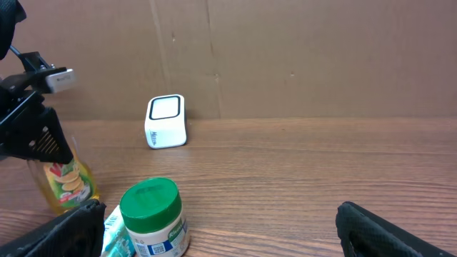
Operator: How far does the hand have to reach forward to get level with the green-lidded white plastic jar?
Robot: Approximately 11.9 centimeters.
Operator: How far ahead of your fingertips is the bottle at [64, 180], counting only the way the gripper faces?
Robot: About 17.5 centimeters along the axis.
Operator: Left or right of the claw is the bottle at [64, 180]?
Robot: Easy: left.
Operator: How far is the green-lidded white plastic jar laterally from where the fingertips are?
Robot: Roughly 8.1 centimeters to the left.
